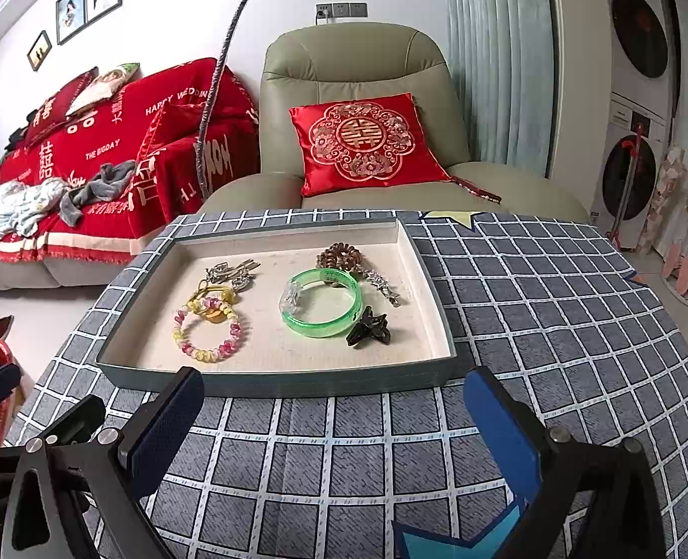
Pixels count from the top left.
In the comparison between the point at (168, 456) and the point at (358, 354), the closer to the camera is the point at (168, 456).
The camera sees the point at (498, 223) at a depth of 41.8 cm.
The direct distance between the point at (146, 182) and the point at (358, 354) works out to 85.2 cm.
